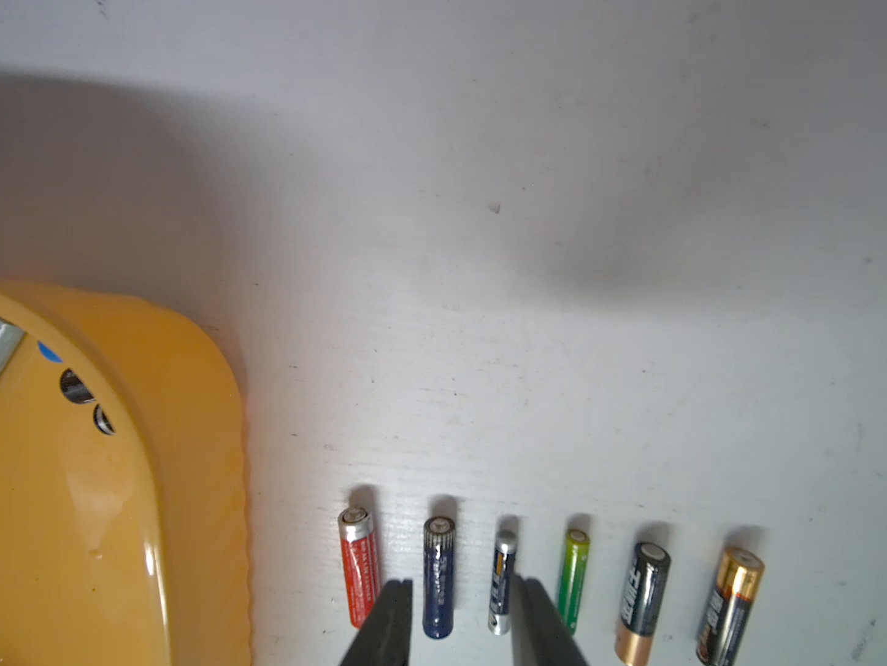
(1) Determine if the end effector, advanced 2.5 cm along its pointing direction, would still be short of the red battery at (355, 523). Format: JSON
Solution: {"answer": true}
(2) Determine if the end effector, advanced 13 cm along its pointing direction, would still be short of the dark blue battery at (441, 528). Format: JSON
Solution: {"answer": false}
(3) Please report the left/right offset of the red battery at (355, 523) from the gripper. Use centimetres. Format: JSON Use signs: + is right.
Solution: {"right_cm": -4.1}
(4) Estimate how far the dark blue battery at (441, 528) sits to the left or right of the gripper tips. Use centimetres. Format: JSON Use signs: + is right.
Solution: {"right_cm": -0.6}
